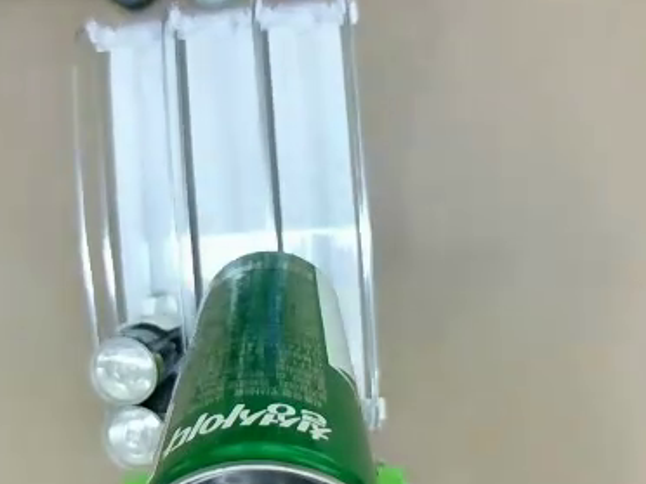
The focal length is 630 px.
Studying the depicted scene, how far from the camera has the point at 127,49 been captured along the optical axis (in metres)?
0.550

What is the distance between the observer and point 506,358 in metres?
0.564

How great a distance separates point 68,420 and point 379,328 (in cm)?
31.5

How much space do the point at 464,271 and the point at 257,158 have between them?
0.689 ft

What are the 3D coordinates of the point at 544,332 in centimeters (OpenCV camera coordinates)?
(20.8, 8.1, 56.3)

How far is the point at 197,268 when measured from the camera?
1.822ft

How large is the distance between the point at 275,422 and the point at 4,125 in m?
0.561

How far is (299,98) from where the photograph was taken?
552mm

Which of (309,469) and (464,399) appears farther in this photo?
(464,399)

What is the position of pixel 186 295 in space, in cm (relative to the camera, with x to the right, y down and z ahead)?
(-12.2, 4.7, 55.5)

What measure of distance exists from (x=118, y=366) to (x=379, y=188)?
27.1cm

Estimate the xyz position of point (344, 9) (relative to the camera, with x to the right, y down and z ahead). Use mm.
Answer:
(21, -209, 543)

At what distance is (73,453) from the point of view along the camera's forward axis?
0.569 metres

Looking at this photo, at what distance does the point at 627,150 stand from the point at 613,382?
0.738 ft

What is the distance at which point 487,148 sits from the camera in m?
0.559

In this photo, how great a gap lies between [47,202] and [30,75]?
5.06 inches

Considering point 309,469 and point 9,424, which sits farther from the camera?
point 9,424

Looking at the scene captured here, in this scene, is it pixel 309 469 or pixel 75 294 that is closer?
pixel 309 469

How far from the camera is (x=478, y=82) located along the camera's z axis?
558mm

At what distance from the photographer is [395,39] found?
55.7 cm

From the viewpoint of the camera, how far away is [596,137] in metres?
0.559
